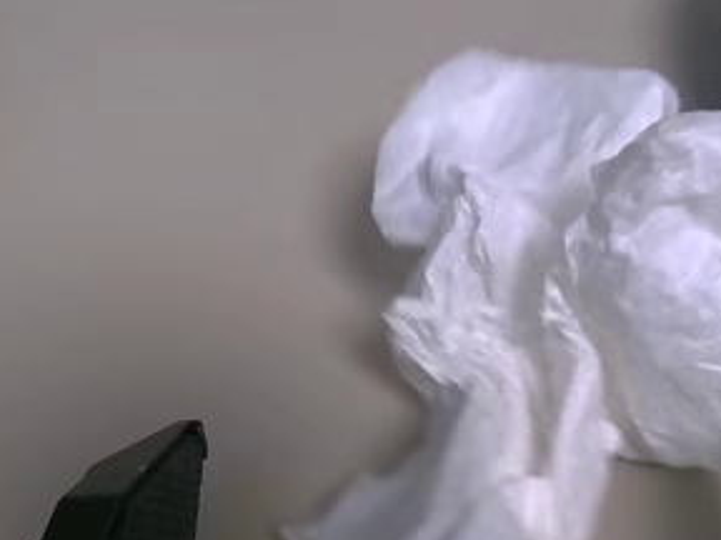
What is the depth value of the surface at [489, 423]?
A. 0.061 m
B. 0.121 m
=> B.
I want to know how far the crumpled tissue at [557, 356] is from the camera.
A. 0.235 m
B. 0.123 m
C. 0.064 m
D. 0.449 m
=> B.
From the camera, how far is the surface at [146, 341]?
A. 0.154 m
B. 0.266 m
=> A.
is the surface at [251, 348] closer than 0.2 m to the camera
A. Yes
B. No
=> A.
In terms of distance to the camera, which is greater: the surface at [484, 428] or the surface at [521, 28]?
A. the surface at [484, 428]
B. the surface at [521, 28]
=> B.
